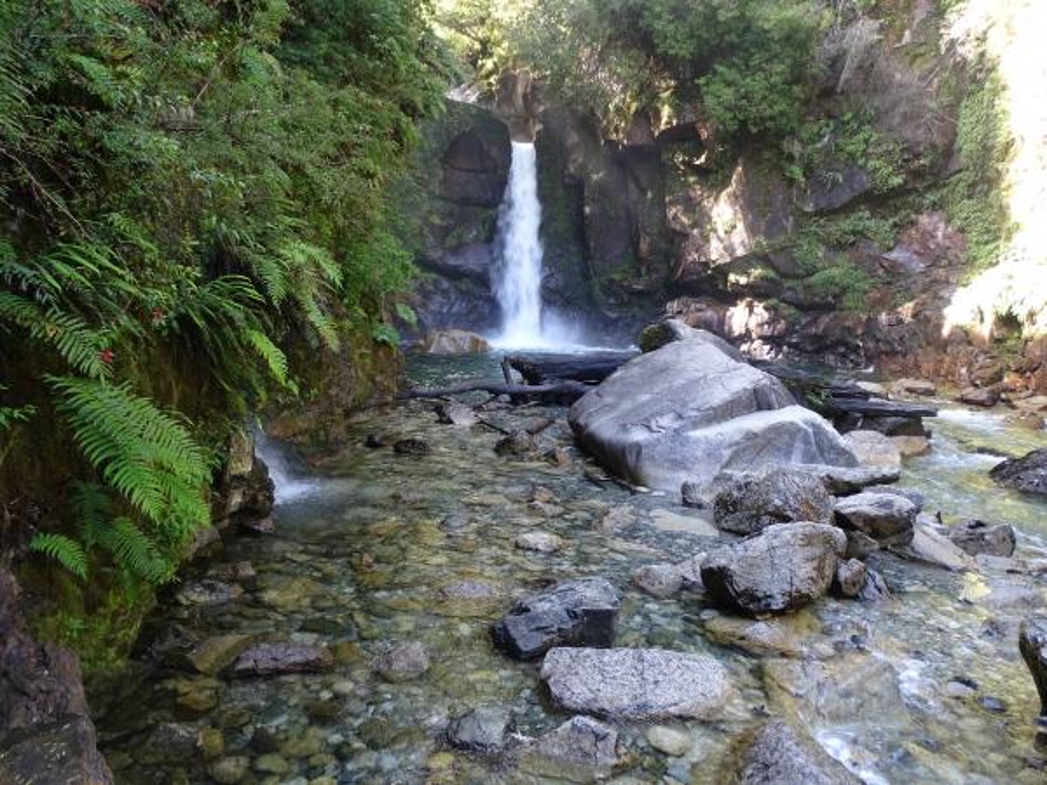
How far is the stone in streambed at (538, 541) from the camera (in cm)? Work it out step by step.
Opposite edges: (515, 538), (562, 544)
Real span ≈ 35.9 cm
Apparent span = √((562 - 515)² + (544 - 538)²) = 47 px
Focal length ≈ 700 px
Distance = focal length · real span / apparent span = 700 · 35.9 / 47 = 534.7 cm
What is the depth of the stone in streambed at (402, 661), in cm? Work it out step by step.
Opposite edges: (376, 662), (430, 662)
Real span ≈ 27.7 cm
Apparent span = 430 - 376 = 54 px
Distance = focal length · real span / apparent span = 700 · 27.7 / 54 = 359.1 cm
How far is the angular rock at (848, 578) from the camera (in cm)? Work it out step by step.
Opposite edges: (849, 558), (849, 598)
Real span ≈ 25.9 cm
Apparent span = 598 - 558 = 40 px
Distance = focal length · real span / apparent span = 700 · 25.9 / 40 = 453.2 cm
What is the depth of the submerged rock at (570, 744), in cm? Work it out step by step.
Opposite edges: (520, 761), (619, 761)
Real span ≈ 40.9 cm
Apparent span = 619 - 520 = 99 px
Distance = focal length · real span / apparent span = 700 · 40.9 / 99 = 289.2 cm
